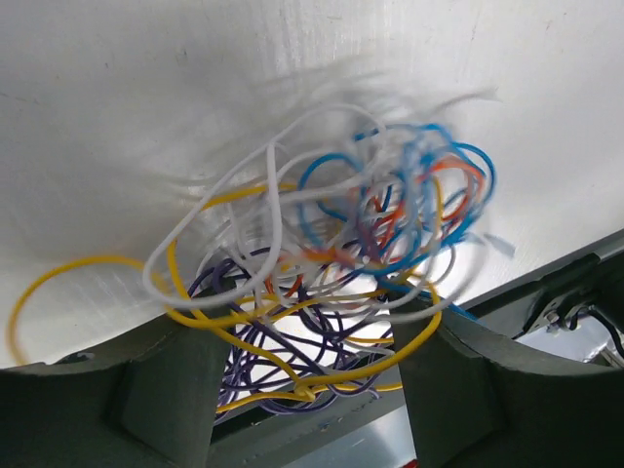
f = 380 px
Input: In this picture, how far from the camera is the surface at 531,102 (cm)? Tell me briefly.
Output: Looking through the camera, the surface at 531,102 is about 15.2 cm away.
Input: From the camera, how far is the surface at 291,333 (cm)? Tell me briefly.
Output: In this image, the depth of the surface at 291,333 is roughly 19.5 cm.
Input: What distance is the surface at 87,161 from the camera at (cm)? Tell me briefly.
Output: The surface at 87,161 sits 9.8 cm from the camera.
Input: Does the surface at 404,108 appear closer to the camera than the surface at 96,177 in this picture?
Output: No
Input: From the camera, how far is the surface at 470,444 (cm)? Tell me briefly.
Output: The depth of the surface at 470,444 is 6.9 cm.
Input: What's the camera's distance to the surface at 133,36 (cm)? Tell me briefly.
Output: The camera sees the surface at 133,36 at a depth of 8.3 cm.
